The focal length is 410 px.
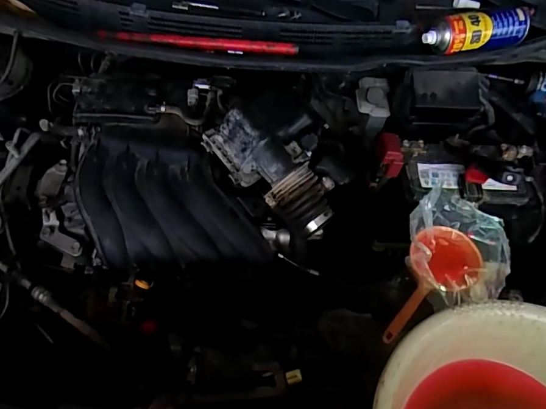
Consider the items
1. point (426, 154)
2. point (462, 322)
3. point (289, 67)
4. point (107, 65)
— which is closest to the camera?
point (462, 322)

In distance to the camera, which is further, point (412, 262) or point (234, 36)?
point (234, 36)

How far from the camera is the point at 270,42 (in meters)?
0.726

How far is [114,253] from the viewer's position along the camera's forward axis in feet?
2.345

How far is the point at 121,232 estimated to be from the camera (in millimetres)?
710

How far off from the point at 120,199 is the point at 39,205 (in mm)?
167

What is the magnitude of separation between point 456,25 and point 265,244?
49.7 cm

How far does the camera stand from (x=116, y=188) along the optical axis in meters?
0.718

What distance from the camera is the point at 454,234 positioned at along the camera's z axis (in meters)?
0.675

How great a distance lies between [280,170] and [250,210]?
0.337 feet

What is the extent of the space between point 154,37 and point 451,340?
67.3 centimetres

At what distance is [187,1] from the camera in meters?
0.746

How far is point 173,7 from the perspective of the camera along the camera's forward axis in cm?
72.8

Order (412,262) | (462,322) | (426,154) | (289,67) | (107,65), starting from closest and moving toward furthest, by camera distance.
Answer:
1. (462,322)
2. (412,262)
3. (289,67)
4. (426,154)
5. (107,65)

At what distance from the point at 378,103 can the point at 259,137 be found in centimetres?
31.7

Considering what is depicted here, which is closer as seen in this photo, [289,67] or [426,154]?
[289,67]

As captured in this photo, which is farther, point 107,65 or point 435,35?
point 107,65

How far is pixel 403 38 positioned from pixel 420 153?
0.213 m

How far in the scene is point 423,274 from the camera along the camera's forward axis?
0.620m

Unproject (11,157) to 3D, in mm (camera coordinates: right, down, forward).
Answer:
(-470, -85, 745)

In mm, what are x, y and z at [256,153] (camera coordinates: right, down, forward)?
(-26, -84, 674)

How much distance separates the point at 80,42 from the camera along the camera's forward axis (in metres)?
0.707

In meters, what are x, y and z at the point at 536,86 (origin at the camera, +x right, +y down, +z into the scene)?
(0.499, -0.224, 0.784)
